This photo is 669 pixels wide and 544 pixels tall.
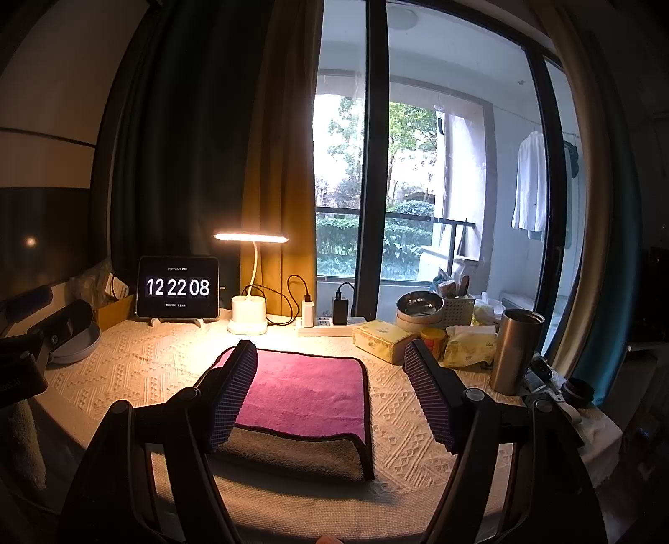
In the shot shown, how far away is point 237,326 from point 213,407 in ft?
1.963

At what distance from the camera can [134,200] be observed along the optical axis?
0.608 m

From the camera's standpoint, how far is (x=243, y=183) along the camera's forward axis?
2.092ft

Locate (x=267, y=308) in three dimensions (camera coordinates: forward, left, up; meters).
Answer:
(0.724, 0.184, -0.101)

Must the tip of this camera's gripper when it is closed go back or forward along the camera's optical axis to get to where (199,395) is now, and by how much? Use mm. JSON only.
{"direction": "back", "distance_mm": 58}

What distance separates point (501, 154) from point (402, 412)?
2.429m

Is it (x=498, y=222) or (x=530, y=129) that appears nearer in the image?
(x=530, y=129)

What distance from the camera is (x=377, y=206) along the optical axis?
2.477 ft

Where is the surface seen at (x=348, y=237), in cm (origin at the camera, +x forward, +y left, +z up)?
(85.7, -5.8, 12.0)

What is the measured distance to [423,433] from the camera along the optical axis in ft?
0.992

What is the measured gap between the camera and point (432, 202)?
86.91 inches

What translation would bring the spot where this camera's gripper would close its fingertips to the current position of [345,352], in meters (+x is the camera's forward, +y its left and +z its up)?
(0.433, -0.031, -0.141)

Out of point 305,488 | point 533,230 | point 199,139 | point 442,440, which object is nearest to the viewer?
point 442,440

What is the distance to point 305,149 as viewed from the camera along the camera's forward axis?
580 millimetres

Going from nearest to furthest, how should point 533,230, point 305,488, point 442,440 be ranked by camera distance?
point 442,440 < point 305,488 < point 533,230

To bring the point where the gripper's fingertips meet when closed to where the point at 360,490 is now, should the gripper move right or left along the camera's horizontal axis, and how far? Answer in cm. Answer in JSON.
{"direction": "right", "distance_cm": 3.1}

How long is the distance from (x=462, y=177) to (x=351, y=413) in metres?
2.395

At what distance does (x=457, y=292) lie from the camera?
0.625 metres

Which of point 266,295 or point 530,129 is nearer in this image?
point 266,295

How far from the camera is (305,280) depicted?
0.685 m

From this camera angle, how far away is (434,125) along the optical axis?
6.460 ft

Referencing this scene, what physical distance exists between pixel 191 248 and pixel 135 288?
0.225m

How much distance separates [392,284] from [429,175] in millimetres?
1078

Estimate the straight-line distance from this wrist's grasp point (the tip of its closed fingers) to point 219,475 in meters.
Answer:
0.252

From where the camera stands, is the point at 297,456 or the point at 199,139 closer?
the point at 297,456

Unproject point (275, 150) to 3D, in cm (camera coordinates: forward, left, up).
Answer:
(59.2, 14.3, 31.2)

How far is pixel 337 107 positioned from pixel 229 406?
89.9cm
